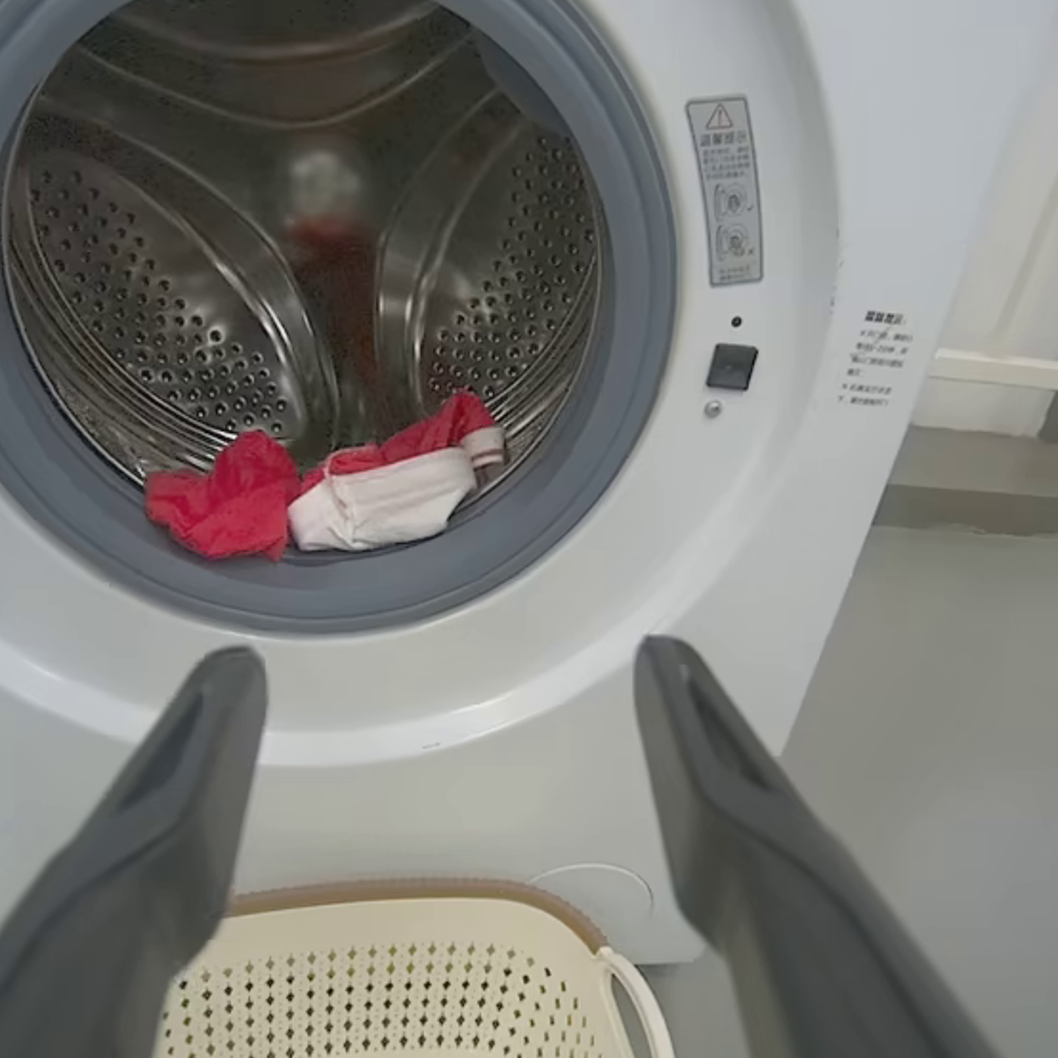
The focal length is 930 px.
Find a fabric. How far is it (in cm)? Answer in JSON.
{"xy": [220, 510], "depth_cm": 50.5}
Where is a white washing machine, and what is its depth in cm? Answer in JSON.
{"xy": [245, 138], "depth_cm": 69.8}
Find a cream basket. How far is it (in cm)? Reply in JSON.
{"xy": [390, 1011], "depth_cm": 57.2}
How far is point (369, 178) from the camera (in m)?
0.726
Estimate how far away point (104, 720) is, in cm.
48.2
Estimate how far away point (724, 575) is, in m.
0.485
